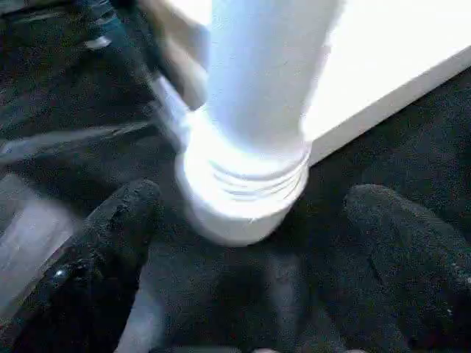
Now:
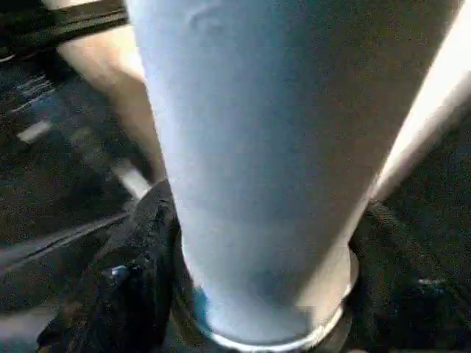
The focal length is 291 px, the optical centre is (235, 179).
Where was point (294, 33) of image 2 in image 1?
out of view
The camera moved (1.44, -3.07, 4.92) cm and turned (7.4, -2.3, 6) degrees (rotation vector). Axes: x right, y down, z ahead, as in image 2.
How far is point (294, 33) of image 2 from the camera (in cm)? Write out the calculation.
Same point in image 1: out of view, so can't triangulate
Depth by eye ≈ 3.4 cm
